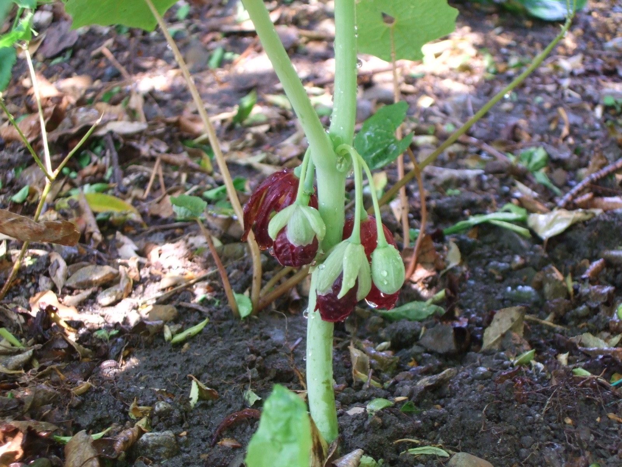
<question>Does the large green leaf located at column 382, row 136 stretch wider than 5.3cm?</question>
<answer>no</answer>
<question>The dark red flower located at column 369, row 248: how long?</question>
<answer>4.3cm</answer>
<question>need width of the cluster of flower buds located at column 359, row 273</question>
<answer>5.0cm</answer>
